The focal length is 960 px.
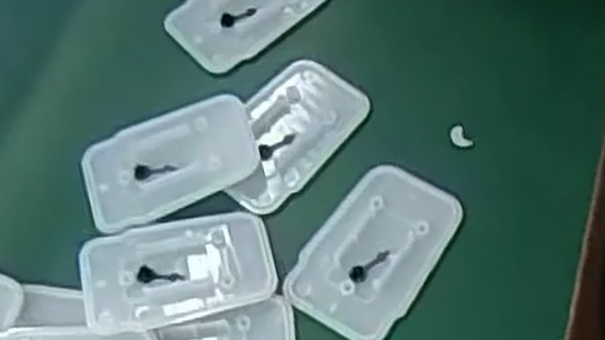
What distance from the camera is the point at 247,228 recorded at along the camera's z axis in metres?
0.373

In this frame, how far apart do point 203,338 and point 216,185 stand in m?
0.062

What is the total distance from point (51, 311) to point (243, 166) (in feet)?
0.294

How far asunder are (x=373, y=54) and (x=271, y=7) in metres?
0.049

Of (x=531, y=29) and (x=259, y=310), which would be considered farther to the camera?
(x=531, y=29)

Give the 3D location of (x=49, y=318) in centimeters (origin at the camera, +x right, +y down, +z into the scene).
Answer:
(-9.2, 5.4, 35.5)

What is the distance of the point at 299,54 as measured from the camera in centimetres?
41.2

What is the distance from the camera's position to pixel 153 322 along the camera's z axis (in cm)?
34.9

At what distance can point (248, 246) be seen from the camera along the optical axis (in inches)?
14.47

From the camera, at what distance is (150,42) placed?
0.426 meters

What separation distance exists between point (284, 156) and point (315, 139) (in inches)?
0.59

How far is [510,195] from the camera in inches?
14.59

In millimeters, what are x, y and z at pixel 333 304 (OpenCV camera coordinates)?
(12, 49, 355)

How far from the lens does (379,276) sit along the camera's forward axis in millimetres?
357

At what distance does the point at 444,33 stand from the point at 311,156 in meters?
0.086

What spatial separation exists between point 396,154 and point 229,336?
10.0 cm

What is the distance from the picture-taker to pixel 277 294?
0.357m

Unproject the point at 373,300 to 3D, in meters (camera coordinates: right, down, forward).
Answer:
(0.026, 0.048, 0.353)

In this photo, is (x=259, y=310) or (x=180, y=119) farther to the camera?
(x=180, y=119)

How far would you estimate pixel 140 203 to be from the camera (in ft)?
1.250
